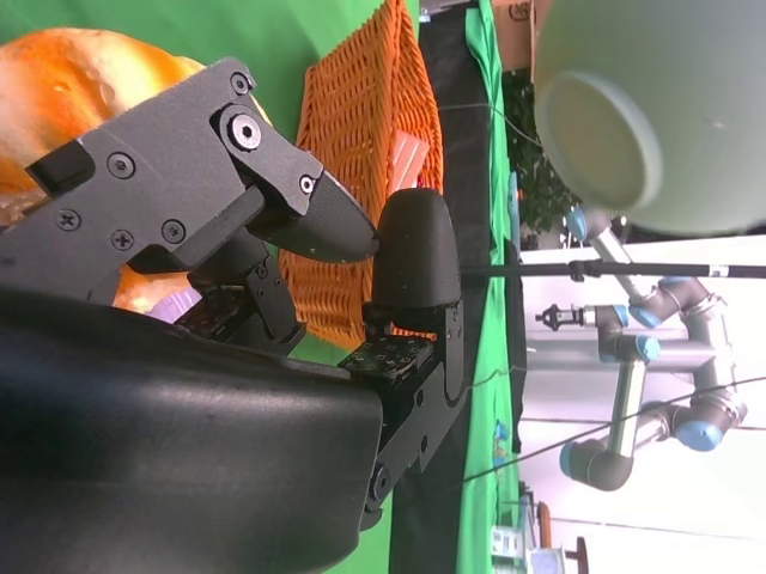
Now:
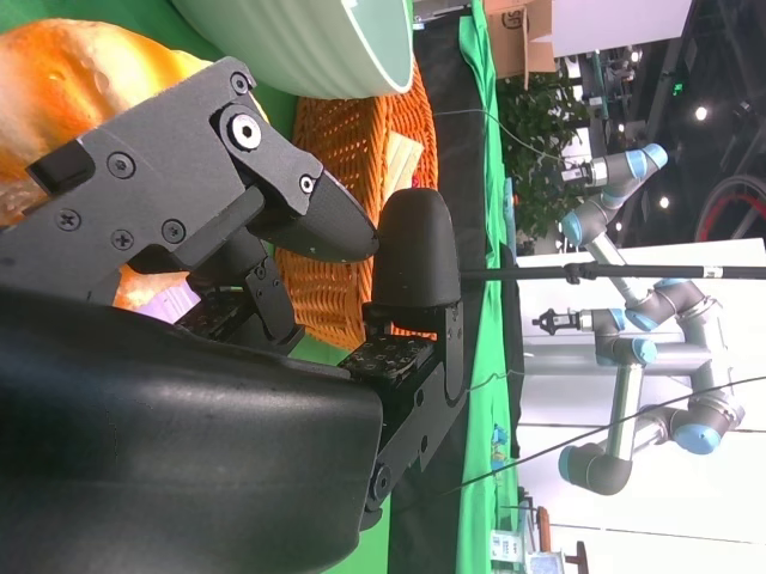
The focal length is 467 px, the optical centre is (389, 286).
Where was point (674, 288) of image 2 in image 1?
[679, 285]
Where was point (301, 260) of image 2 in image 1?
[305, 261]
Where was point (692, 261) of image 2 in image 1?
[698, 259]
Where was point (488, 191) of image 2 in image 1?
[493, 187]
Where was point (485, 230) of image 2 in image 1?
[489, 226]
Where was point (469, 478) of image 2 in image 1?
[471, 475]
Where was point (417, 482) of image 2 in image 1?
[418, 477]
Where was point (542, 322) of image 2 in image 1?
[545, 317]
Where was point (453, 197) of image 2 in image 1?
[457, 193]
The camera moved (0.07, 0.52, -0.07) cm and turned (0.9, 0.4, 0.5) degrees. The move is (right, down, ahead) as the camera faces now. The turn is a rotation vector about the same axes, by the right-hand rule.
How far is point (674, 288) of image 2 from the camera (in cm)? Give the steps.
Match in image 1: (679, 285)
Lens distortion: small
With the camera's turn undone = (679, 285) rotated by (-0.9, -0.4, -0.5) degrees = (675, 290)
Shift in y = 290 - 288 = 2 px, too small to triangulate
Depth by eye ≈ 153.2 cm
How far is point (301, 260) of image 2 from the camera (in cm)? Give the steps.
Match in image 1: (305, 261)
Lens distortion: small
With the camera's turn undone = (305, 261) rotated by (-0.9, -0.4, -0.5) degrees = (302, 269)
Shift in y = 269 - 260 = 9 px, too small to triangulate
Depth by eye ≈ 30.8 cm
